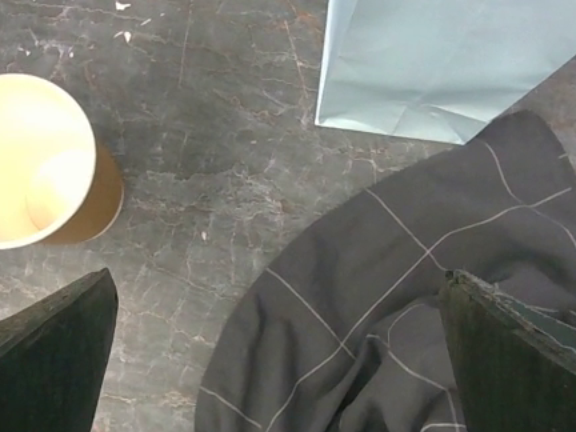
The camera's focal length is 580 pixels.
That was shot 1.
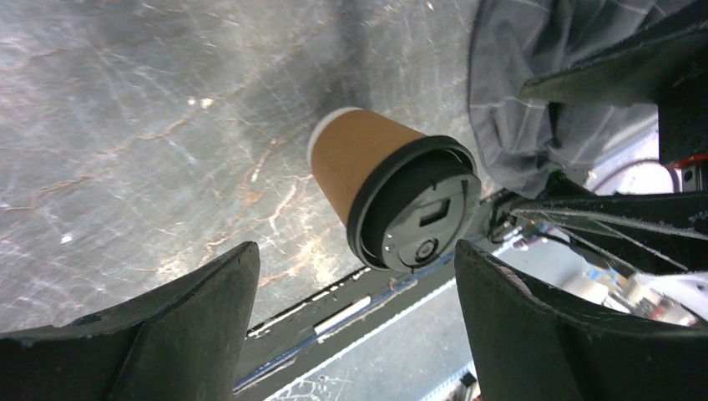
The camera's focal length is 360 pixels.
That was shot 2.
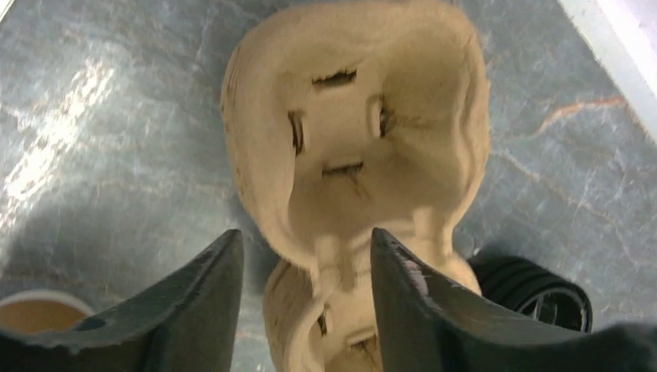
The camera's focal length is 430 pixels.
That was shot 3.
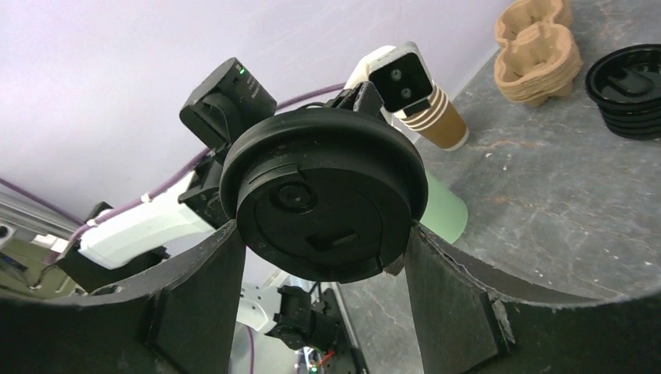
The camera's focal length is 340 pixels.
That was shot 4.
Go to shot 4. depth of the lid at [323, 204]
12.7 cm.

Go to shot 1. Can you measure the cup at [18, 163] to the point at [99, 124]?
7.8 cm.

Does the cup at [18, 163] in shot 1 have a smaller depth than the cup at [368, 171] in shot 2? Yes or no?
No.

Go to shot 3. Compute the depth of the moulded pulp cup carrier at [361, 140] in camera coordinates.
21.3 cm.

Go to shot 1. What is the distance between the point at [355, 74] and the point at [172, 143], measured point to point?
14.8 cm.

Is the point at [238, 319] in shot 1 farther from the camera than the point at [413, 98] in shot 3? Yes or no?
Yes.

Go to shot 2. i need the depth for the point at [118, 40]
16.8 cm.

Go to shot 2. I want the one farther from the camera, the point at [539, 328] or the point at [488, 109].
The point at [488, 109].

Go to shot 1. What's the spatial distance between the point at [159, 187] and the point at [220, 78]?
9.2 cm.

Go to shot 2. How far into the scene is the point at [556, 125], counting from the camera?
35.5 cm.

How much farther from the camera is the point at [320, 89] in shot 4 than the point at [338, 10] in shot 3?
57.2 cm.

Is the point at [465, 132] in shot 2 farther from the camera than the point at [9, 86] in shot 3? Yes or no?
Yes.

